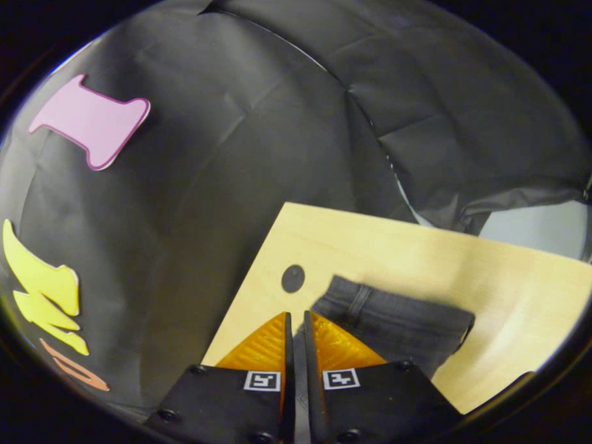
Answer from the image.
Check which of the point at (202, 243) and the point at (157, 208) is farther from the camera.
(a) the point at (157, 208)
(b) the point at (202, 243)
b
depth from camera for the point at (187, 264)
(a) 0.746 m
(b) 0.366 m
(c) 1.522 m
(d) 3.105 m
b
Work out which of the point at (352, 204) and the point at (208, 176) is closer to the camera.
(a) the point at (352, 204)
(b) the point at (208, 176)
b
